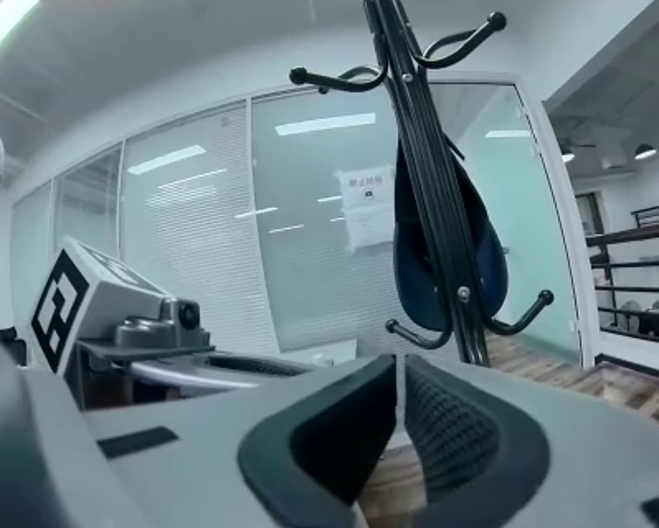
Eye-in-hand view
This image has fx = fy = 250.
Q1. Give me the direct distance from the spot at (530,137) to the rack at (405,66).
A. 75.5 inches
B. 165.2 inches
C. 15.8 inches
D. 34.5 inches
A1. A

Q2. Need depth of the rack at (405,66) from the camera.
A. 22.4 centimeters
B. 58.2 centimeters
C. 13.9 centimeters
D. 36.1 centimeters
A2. A

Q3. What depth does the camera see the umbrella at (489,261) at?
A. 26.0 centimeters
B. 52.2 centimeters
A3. A

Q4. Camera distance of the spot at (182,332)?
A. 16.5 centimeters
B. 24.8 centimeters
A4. A

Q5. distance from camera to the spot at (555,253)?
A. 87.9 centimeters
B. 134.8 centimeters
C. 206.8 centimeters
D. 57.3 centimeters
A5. B

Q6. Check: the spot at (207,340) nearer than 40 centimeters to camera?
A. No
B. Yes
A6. B

